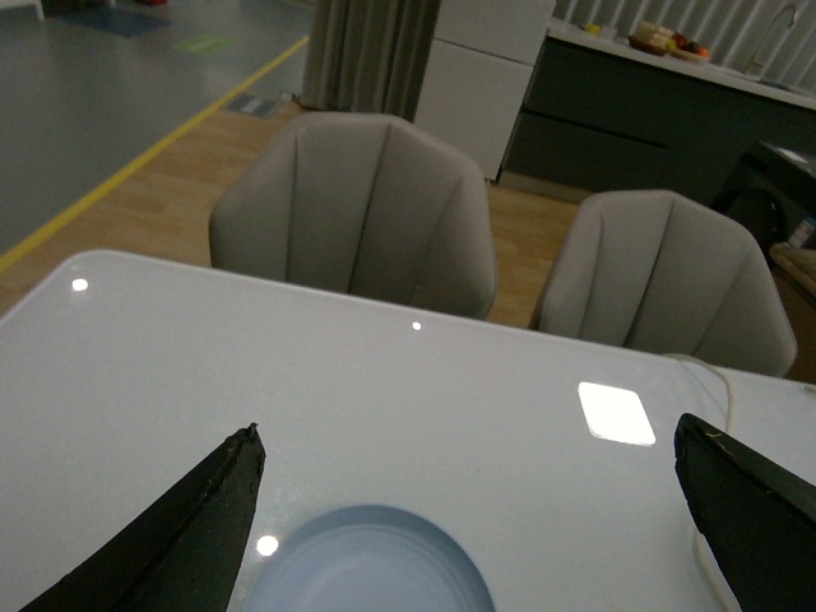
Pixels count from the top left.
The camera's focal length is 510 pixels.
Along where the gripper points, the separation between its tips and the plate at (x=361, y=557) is 0.194 m.
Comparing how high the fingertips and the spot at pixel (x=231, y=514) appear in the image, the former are higher.
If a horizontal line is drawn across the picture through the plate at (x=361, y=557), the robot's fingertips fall above it.
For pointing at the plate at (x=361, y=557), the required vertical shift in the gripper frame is down.
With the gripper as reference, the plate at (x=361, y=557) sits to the left.
